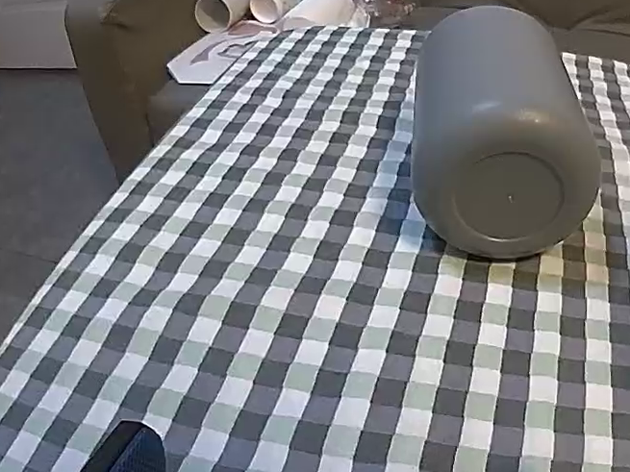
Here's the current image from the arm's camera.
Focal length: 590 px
Do you know how wide the grey cylinder is? about 6.2 centimeters
How far is the grey cylinder from where the picture was taken? about 19.2 centimeters
